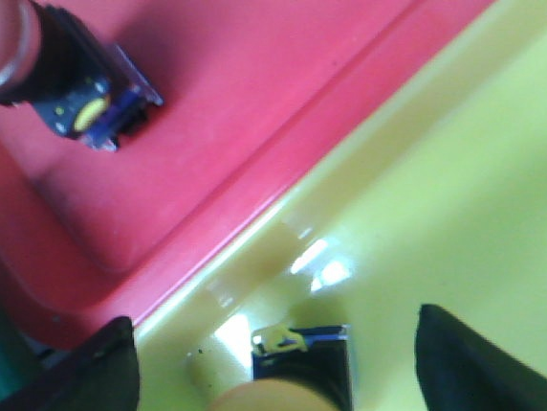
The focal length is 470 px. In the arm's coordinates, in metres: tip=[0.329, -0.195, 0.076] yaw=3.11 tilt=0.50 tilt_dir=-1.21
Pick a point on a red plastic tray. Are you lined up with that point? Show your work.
Red plastic tray: at (86, 235)
Spot straight below the gripper: (307, 327)
Offset right in the image ≈ -0.093 m
Offset up in the image ≈ 0.035 m
Image right, in the arm's axes = (cos(yaw), sin(yaw)) = (cos(3.11), sin(3.11)) = (-1.000, 0.032)
Image up, in the arm's axes = (-sin(yaw), cos(yaw)) = (-0.032, -1.000)
Move = offset right × image right + offset up × image up = -0.093 × (-1.000, 0.032) + 0.035 × (-0.032, -1.000) = (0.092, -0.038) m
Target = tip + move = (0.329, -0.195) + (0.092, -0.038) = (0.421, -0.233) m
Length of the move = √(0.092² + (-0.038)²) = 0.100 m
Lined up (within 0.02 m)? 0.100 ≥ 0.02, so no
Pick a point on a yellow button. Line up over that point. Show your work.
Yellow button: at (97, 107)
Spot straight below the gripper: (307, 327)
Offset right in the image ≈ -0.062 m
Offset up in the image ≈ 0.072 m
Image right, in the arm's axes = (cos(yaw), sin(yaw)) = (cos(3.11), sin(3.11)) = (-1.000, 0.032)
Image up, in the arm's axes = (-sin(yaw), cos(yaw)) = (-0.032, -1.000)
Move = offset right × image right + offset up × image up = -0.062 × (-1.000, 0.032) + 0.072 × (-0.032, -1.000) = (0.060, -0.074) m
Target = tip + move = (0.329, -0.195) + (0.060, -0.074) = (0.389, -0.269) m
Length of the move = √(0.060² + (-0.074)²) = 0.095 m
Lined up before the move (within 0.02 m)? 0.095 ≥ 0.02, so no
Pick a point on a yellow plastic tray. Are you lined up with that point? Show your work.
Yellow plastic tray: at (445, 205)
Spot straight below the gripper: (307, 327)
Offset right in the image ≈ 0.047 m
Offset up in the image ≈ 0.039 m
Image right, in the arm's axes = (cos(yaw), sin(yaw)) = (cos(3.11), sin(3.11)) = (-1.000, 0.032)
Image up, in the arm's axes = (-sin(yaw), cos(yaw)) = (-0.032, -1.000)
Move = offset right × image right + offset up × image up = 0.047 × (-1.000, 0.032) + 0.039 × (-0.032, -1.000) = (-0.048, -0.037) m
Target = tip + move = (0.329, -0.195) + (-0.048, -0.037) = (0.281, -0.232) m
Length of the move = √((-0.048)² + (-0.037)²) = 0.061 m
Lined up (within 0.02 m)? 0.061 ≥ 0.02, so no
